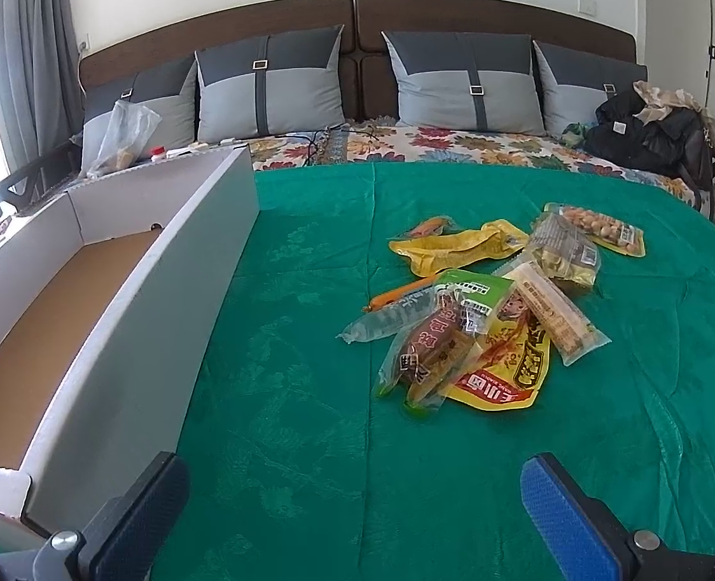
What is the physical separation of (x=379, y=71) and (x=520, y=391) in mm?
1446

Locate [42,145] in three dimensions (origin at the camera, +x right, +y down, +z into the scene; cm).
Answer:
(-143.1, -73.8, 128.7)

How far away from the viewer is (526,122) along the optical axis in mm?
1280

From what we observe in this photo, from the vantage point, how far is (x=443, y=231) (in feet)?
1.365

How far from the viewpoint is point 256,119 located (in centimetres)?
127.7

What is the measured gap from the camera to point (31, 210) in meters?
1.101

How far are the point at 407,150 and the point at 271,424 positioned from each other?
36.49 inches

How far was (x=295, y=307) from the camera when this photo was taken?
340mm

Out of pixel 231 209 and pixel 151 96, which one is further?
pixel 151 96

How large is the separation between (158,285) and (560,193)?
59.3 centimetres

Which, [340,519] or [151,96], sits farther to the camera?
[151,96]

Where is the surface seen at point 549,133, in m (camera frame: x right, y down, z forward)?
(0.736, -0.630, 1.307)

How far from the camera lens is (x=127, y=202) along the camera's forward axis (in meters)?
0.487

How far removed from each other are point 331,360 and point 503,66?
1.418 metres

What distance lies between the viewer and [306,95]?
4.129 ft

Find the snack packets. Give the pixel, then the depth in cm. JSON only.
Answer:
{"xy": [488, 300], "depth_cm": 25.6}

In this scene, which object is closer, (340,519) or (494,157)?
(340,519)

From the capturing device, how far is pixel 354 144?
3.594ft

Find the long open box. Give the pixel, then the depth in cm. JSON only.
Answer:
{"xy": [48, 313], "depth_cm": 36.6}
